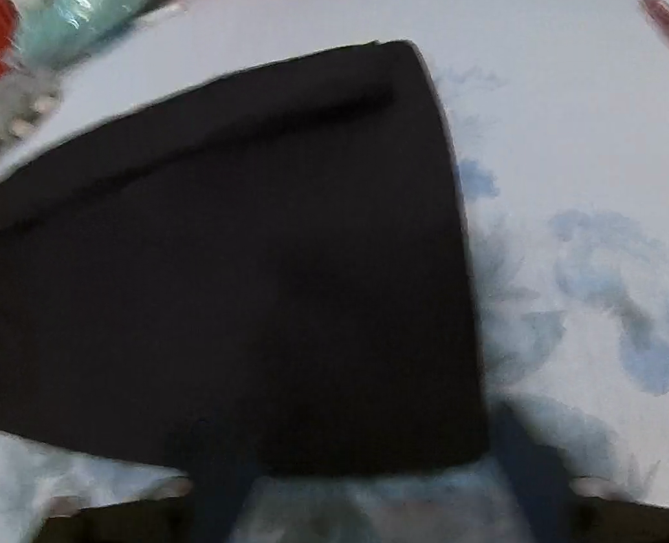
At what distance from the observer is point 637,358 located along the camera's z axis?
0.107m

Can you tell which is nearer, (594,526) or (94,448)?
(594,526)

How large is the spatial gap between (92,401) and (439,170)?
0.568 feet

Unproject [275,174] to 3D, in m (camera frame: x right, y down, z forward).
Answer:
(-0.026, -0.042, 0.171)

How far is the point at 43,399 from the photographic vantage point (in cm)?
14.5

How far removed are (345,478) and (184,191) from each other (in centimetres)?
14.3

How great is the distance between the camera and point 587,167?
0.483 ft

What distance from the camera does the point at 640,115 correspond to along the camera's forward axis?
15.7 cm

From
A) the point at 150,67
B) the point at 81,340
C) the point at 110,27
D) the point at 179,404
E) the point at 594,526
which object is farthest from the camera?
the point at 110,27

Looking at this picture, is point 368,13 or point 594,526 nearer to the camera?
point 594,526

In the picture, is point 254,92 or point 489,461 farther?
point 254,92

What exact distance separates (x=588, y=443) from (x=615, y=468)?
1.4 centimetres

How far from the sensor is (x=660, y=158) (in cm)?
14.2

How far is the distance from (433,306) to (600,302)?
0.062 m

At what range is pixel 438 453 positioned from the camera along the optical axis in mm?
109

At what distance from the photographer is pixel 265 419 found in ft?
0.403

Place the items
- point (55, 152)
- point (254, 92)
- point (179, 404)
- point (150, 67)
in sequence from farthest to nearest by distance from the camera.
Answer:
point (150, 67) → point (55, 152) → point (254, 92) → point (179, 404)

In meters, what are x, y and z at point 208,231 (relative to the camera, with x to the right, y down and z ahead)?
(-0.054, -0.018, 0.164)

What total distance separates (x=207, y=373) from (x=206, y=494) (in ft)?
0.214

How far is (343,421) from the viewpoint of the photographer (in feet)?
0.387

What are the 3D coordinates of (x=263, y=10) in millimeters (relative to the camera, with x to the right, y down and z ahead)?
(-65, -220, 280)

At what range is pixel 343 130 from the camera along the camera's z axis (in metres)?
0.177

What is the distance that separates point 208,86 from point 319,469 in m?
0.221
